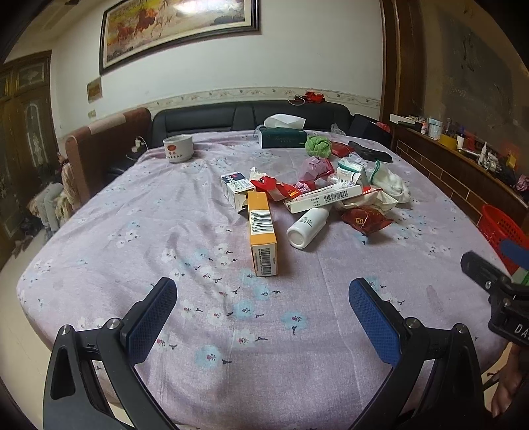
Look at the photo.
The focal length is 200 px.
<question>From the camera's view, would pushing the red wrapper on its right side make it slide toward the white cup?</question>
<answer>yes</answer>
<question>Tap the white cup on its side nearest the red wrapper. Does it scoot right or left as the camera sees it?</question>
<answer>left</answer>
